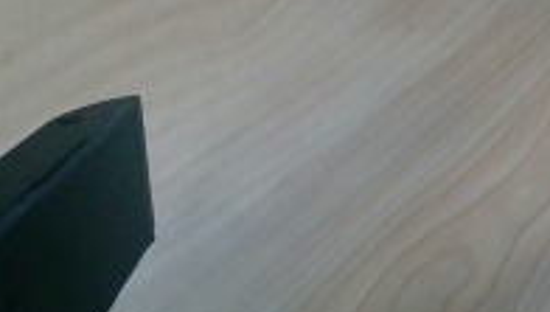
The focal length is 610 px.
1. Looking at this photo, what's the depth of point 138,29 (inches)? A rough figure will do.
approx. 8 in
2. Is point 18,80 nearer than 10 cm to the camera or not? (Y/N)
N
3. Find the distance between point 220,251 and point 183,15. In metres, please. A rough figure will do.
approx. 0.08 m
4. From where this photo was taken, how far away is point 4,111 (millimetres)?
approx. 195 mm
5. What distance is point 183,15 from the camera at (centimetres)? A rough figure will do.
approx. 20 cm
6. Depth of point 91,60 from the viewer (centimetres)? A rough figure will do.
approx. 20 cm
